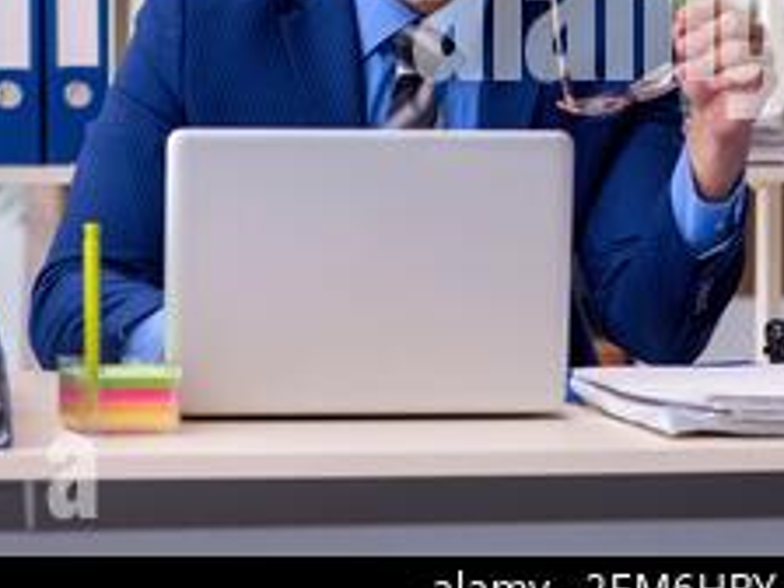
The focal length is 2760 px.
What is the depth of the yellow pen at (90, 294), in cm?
195.9
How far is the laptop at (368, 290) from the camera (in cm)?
196.9
